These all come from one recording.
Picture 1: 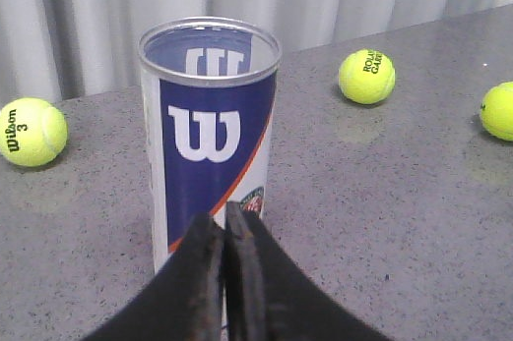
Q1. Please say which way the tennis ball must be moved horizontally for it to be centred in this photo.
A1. Right

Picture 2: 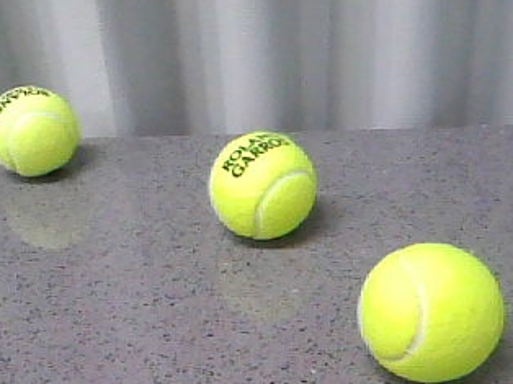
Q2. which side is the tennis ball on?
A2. Right

